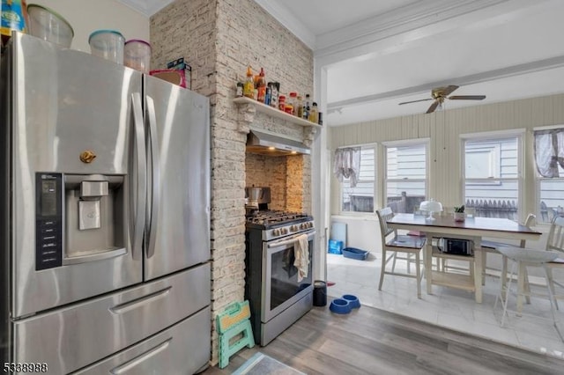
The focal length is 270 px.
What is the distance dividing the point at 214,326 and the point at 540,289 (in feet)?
13.7

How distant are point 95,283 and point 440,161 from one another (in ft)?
17.4

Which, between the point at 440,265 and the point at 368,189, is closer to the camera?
the point at 440,265

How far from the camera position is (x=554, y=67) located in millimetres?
2992

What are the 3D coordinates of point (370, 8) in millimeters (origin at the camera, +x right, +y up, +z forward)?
(830, 1680, 2484)

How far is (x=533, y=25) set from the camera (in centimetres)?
244

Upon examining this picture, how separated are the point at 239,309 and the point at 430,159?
4.49 meters

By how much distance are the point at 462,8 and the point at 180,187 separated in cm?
275

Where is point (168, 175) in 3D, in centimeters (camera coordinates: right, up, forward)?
(-69, 7, 161)

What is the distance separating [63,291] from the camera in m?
1.17

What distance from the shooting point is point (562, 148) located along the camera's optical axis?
3.91m

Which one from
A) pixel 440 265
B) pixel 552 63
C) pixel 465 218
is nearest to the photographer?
pixel 552 63

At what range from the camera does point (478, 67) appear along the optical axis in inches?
128

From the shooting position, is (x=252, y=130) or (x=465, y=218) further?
(x=465, y=218)

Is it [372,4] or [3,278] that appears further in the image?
[372,4]

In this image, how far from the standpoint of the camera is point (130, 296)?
141 centimetres

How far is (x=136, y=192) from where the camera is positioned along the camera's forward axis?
4.65 ft

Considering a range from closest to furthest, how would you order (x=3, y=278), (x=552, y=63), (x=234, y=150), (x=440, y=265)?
(x=3, y=278) < (x=234, y=150) < (x=552, y=63) < (x=440, y=265)

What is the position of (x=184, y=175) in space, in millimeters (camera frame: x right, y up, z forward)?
(-628, 77, 1710)

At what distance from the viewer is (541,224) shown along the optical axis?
412 centimetres

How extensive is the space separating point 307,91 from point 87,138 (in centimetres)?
236

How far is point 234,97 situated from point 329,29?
1542 millimetres

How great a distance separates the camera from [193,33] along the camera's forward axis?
210 cm
